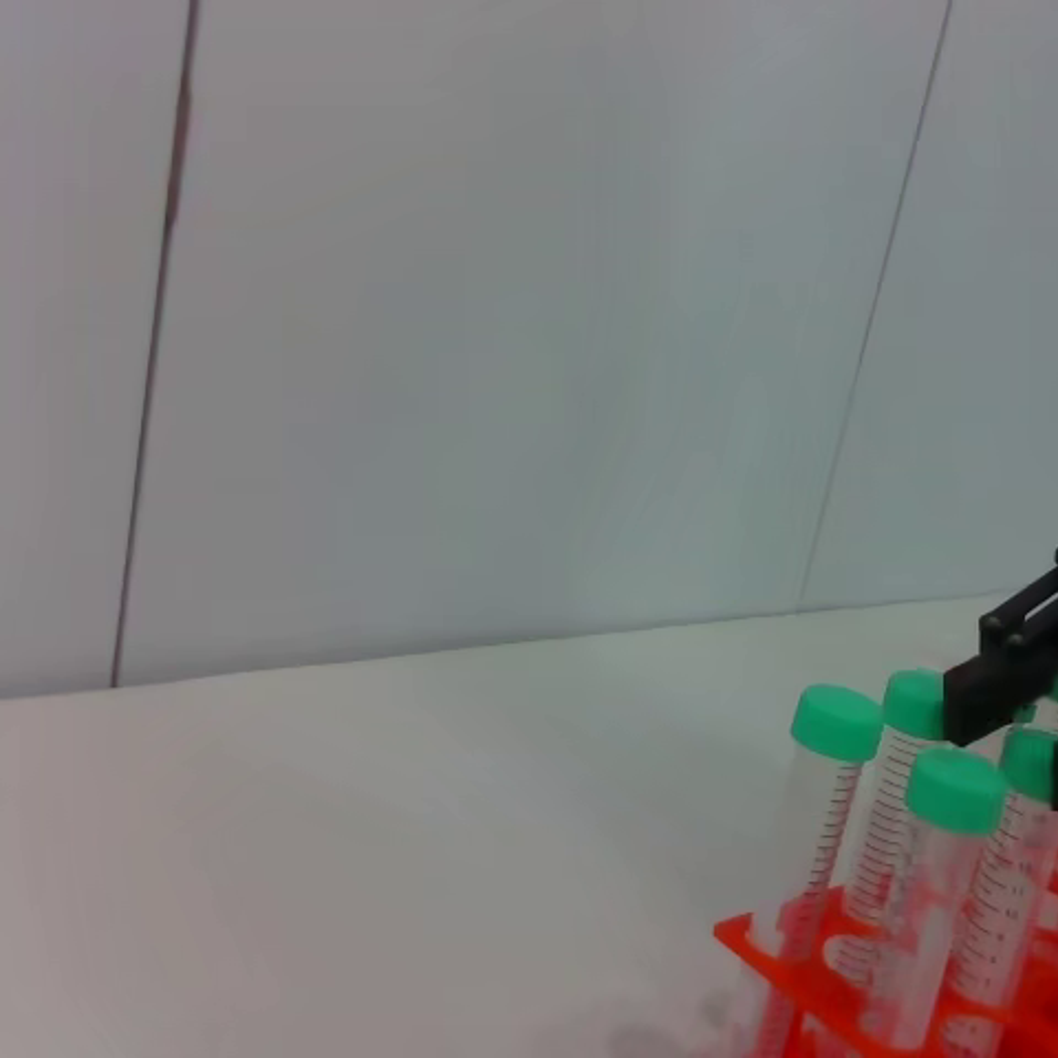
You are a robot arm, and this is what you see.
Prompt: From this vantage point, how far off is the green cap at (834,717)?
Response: around 31.0 centimeters

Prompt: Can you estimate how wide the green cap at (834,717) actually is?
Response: around 2.0 centimeters

